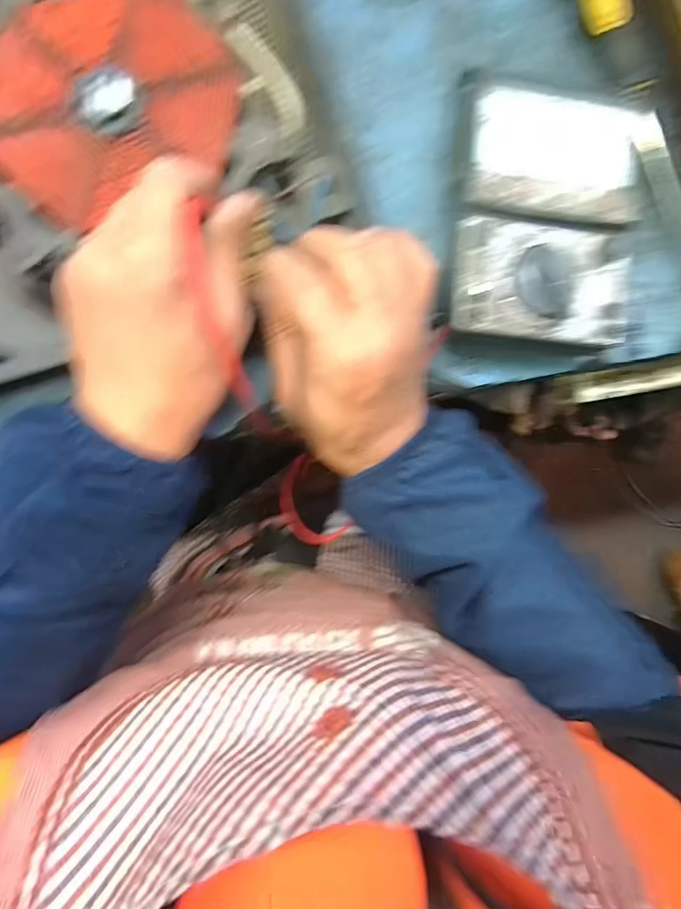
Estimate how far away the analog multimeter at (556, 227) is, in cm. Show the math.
Edges: (544, 88), (544, 342)
Physical size ≈ 16.5 cm
Apparent size = 342 - 88 = 254 px
Focal length ≈ 460 px
Distance = focal length * physical size / apparent size = 460 * 16.5 / 254 = 29.9 cm
